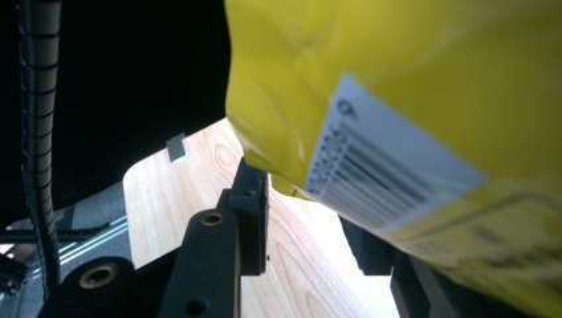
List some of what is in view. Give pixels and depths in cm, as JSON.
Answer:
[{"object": "bag", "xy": [398, 100], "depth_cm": 4.0}]

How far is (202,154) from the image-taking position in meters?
0.355

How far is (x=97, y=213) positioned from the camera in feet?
4.064

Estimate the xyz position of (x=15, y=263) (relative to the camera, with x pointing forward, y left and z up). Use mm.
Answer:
(1089, 1007, -397)

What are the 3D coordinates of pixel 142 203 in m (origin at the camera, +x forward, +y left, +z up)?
(0.321, 0.154, -0.050)

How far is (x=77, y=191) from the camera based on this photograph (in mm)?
1135

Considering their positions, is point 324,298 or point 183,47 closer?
point 324,298

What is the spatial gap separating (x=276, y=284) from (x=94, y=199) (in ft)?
4.503

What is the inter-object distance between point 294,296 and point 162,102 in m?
0.927

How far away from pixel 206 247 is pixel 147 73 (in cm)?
97.6

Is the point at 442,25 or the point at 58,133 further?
the point at 58,133

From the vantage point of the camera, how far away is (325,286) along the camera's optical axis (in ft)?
0.698

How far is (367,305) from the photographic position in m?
0.197

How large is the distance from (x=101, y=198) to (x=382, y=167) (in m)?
1.513

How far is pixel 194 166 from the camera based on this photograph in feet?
1.126

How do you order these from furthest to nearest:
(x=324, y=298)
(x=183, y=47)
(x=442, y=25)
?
(x=183, y=47), (x=324, y=298), (x=442, y=25)

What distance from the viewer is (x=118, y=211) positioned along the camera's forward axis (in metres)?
1.223

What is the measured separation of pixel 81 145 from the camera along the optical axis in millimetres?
1015
